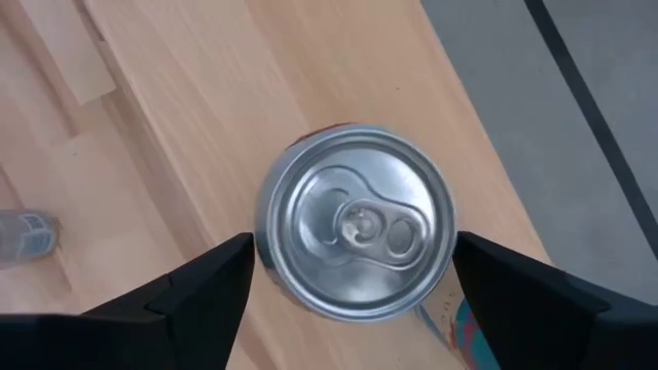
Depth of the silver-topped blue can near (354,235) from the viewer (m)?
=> Around 0.098m
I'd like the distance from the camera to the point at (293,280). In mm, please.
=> Around 95mm
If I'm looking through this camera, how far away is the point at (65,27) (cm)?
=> Around 34.3cm
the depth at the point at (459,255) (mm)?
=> Around 105mm
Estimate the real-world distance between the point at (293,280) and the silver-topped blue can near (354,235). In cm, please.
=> Around 2.1cm
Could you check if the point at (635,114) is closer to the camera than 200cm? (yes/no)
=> Yes
